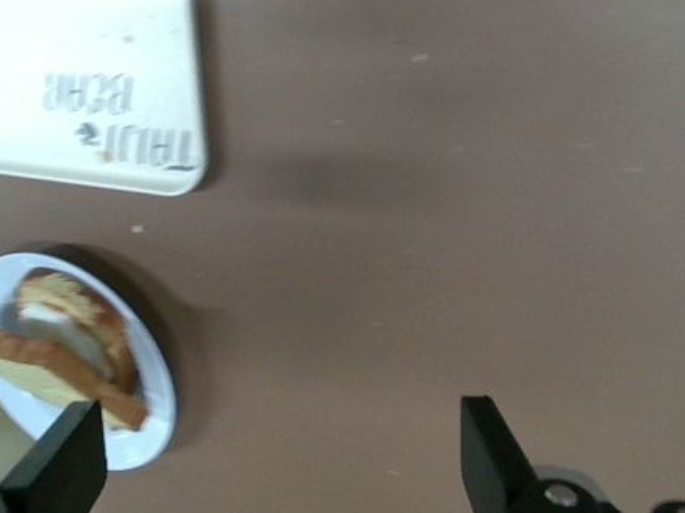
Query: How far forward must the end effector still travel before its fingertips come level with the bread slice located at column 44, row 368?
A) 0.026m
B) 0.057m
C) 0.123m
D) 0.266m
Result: D)
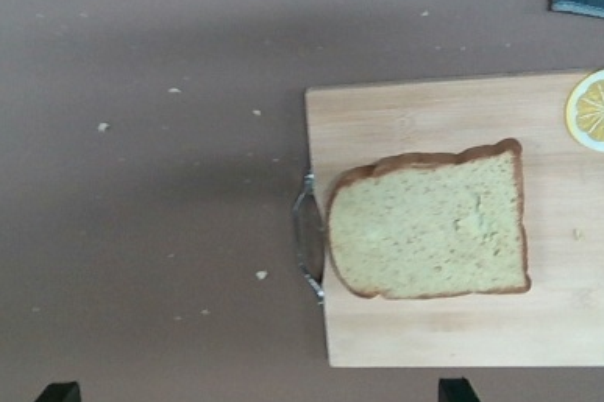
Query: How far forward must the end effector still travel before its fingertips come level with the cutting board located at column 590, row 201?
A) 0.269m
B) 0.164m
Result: A)
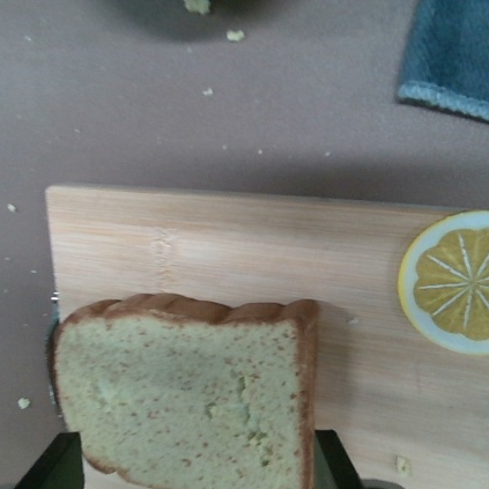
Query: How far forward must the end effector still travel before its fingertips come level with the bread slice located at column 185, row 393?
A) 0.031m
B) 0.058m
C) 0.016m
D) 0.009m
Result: B)
